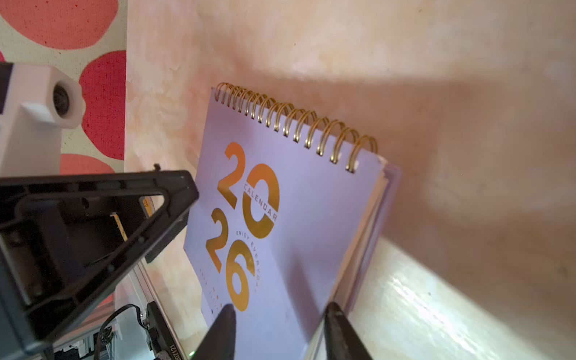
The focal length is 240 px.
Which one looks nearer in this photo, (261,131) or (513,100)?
(513,100)

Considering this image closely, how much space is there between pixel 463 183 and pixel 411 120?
1.18 inches

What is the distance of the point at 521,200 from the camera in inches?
3.38

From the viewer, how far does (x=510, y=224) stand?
3.47 inches

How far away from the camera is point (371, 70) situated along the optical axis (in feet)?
0.372

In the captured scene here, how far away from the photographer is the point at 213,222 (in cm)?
18.1

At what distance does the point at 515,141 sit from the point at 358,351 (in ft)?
0.268

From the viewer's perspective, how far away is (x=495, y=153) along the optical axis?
3.50 inches

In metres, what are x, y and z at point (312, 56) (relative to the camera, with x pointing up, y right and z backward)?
(0.062, 0.013, -0.133)

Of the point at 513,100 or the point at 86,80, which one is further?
the point at 86,80

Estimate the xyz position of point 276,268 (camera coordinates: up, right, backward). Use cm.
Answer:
(-4.4, -0.7, -13.1)

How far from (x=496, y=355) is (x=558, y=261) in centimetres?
4.1

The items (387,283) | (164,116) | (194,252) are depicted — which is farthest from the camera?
(164,116)

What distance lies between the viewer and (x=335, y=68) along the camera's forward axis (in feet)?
0.409

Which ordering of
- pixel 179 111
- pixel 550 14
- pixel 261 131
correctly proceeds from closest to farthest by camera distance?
1. pixel 550 14
2. pixel 261 131
3. pixel 179 111

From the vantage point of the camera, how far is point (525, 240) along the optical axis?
0.086m

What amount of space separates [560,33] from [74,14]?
484 mm

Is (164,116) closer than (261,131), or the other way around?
(261,131)

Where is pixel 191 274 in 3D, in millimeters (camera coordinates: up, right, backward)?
(-100, -109, -268)

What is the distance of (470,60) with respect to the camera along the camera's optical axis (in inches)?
3.57

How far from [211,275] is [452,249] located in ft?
0.510

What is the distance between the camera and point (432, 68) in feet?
0.323

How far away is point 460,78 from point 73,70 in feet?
1.564
